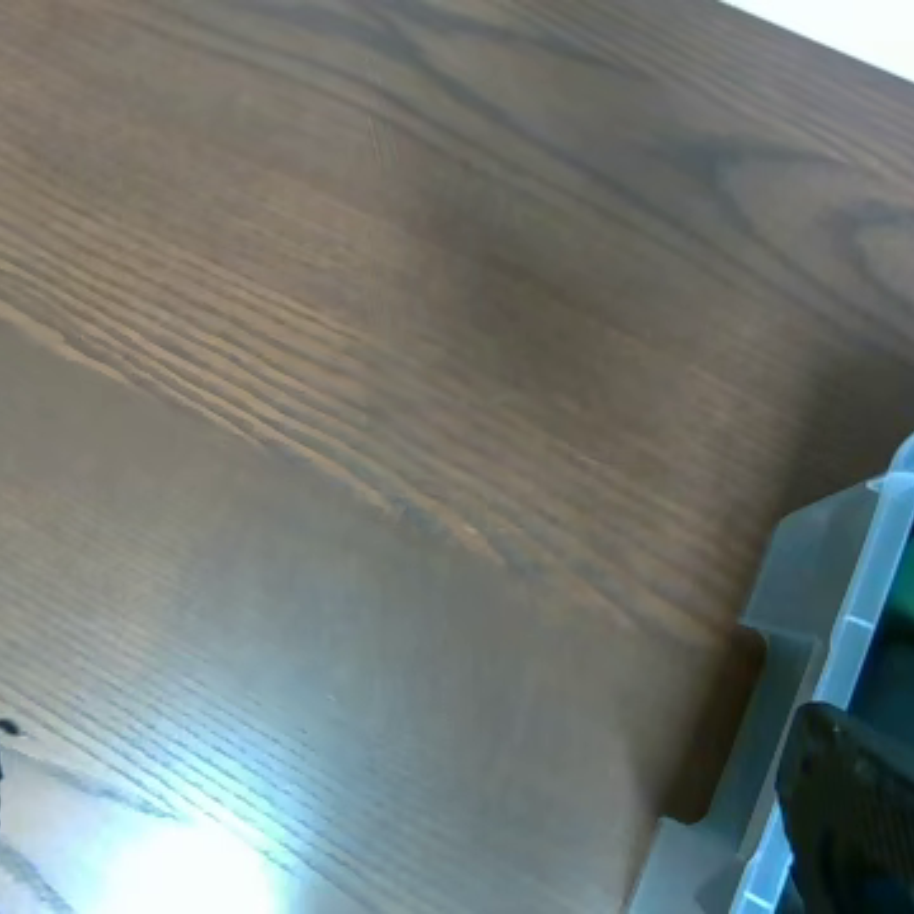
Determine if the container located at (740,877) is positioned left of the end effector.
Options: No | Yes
No
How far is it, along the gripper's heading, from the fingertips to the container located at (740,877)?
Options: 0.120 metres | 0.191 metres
0.120 metres
